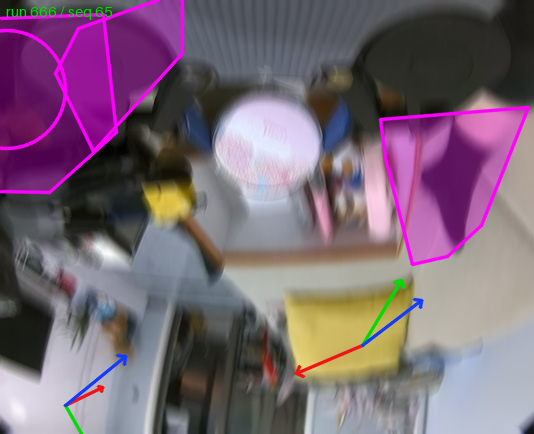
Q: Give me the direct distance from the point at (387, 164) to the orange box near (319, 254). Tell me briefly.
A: Around 6.6 in, point to point.
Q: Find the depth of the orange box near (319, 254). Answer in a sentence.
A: It's about 14.4 in away.
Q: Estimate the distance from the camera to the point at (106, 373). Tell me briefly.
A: Close to 76.5 in.
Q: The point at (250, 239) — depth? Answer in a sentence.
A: Its depth is about 16.7 in.
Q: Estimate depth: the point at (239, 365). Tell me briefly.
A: Roughly 82.6 in from the viewpoint.
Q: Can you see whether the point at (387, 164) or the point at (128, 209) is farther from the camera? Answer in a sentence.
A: The point at (387, 164) is the more distant one.
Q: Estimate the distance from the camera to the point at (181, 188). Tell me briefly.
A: Roughly 7.4 in.
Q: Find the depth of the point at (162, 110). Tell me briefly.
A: 3.0 in, roughly.
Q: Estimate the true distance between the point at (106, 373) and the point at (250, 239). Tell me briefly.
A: Around 116.3 in, point to point.
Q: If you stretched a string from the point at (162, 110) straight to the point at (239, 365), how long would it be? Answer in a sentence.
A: My estimate is 100.5 in.
